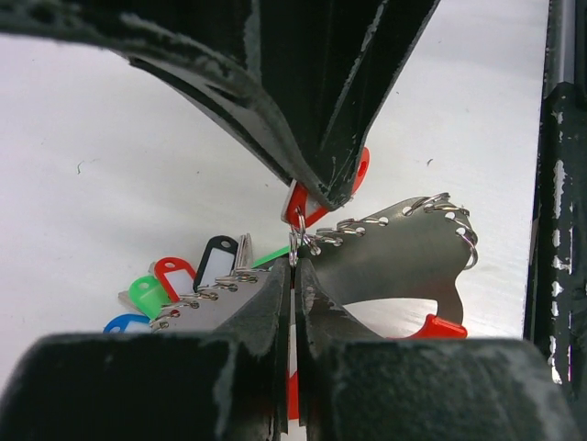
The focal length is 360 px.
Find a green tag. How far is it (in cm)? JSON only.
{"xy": [148, 294], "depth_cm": 20.9}
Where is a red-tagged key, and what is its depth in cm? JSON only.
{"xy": [298, 197], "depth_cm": 11.7}
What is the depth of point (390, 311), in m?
0.206
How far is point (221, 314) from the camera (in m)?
0.155
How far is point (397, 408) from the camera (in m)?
0.029
